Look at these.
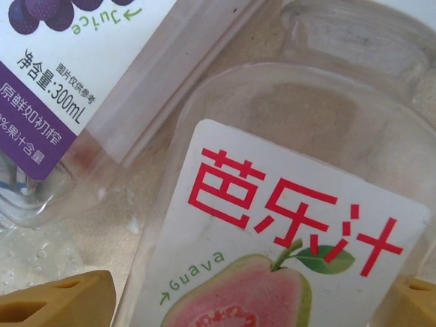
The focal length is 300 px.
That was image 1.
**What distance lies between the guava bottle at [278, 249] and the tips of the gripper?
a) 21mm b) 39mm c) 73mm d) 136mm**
b

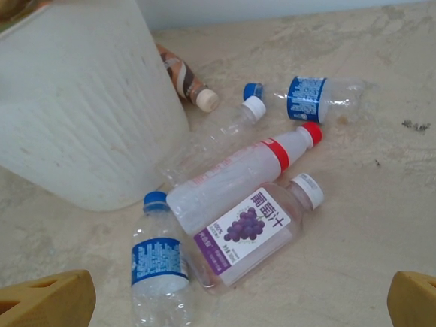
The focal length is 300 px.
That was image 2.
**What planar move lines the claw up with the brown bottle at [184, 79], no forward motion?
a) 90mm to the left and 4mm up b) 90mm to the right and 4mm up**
a

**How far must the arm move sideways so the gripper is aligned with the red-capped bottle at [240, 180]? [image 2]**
1mm to the left

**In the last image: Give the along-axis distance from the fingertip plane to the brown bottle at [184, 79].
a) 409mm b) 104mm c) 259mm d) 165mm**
a

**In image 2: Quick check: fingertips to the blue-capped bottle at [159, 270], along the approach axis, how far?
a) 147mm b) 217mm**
a

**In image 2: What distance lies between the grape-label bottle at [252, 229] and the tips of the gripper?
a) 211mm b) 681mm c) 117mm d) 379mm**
a

